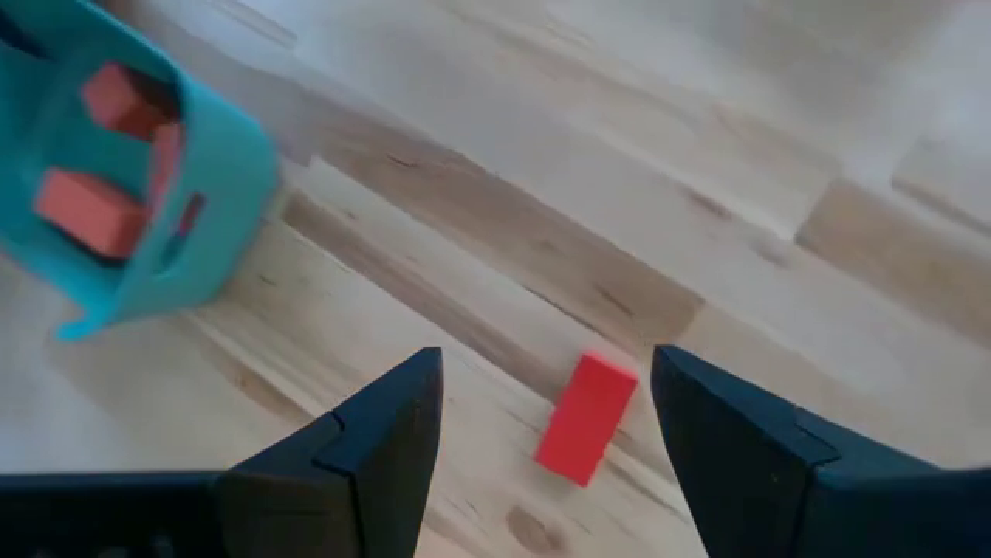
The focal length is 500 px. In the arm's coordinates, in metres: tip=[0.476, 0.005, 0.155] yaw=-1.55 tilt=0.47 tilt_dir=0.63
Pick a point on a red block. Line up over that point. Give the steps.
Red block: pixel (593, 402)
Spot straight below the gripper: (611, 323)
Offset right in the image: about -0.007 m
Offset up in the image: about -0.038 m
Image right, in the arm's axes = (cos(yaw), sin(yaw)) = (cos(-1.55), sin(-1.55)) = (0.021, -1.000)
Image up, in the arm's axes = (-sin(yaw), cos(yaw)) = (1.000, 0.021)
Move = offset right * image right + offset up * image up = -0.007 * (0.021, -1.000) + (-0.038) * (1.000, 0.021) = (-0.038, 0.006) m
Target = tip + move = (0.476, 0.005) + (-0.038, 0.006) = (0.438, 0.011) m
Distance to move = sqrt((-0.038)^2 + 0.006^2) = 0.038 m
Lined up to begin with (within 0.02 m)? 0.038 >= 0.02, so no
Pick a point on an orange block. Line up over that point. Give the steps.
Orange block: pixel (81, 203)
Spot straight below the gripper: (611, 323)
Offset right in the image: about -0.301 m
Offset up in the image: about 0.066 m
Image right, in the arm's axes = (cos(yaw), sin(yaw)) = (cos(-1.55), sin(-1.55)) = (0.021, -1.000)
Image up, in the arm's axes = (-sin(yaw), cos(yaw)) = (1.000, 0.021)
Move = offset right * image right + offset up * image up = -0.301 * (0.021, -1.000) + 0.066 * (1.000, 0.021) = (0.060, 0.302) m
Target = tip + move = (0.476, 0.005) + (0.060, 0.302) = (0.536, 0.307) m
Distance to move = sqrt(0.060^2 + 0.302^2) = 0.308 m
Lined up to begin with (within 0.02 m)? 0.308 >= 0.02, so no
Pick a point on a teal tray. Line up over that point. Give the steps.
Teal tray: pixel (64, 37)
Spot straight below the gripper: (611, 323)
Offset right in the image: about -0.345 m
Offset up in the image: about 0.178 m
Image right, in the arm's axes = (cos(yaw), sin(yaw)) = (cos(-1.55), sin(-1.55)) = (0.021, -1.000)
Image up, in the arm's axes = (-sin(yaw), cos(yaw)) = (1.000, 0.021)
Move = offset right * image right + offset up * image up = -0.345 * (0.021, -1.000) + 0.178 * (1.000, 0.021) = (0.171, 0.349) m
Target = tip + move = (0.476, 0.005) + (0.171, 0.349) = (0.647, 0.354) m
Distance to move = sqrt(0.171^2 + 0.349^2) = 0.389 m
Lined up to begin with (within 0.02 m)? 0.389 >= 0.02, so no
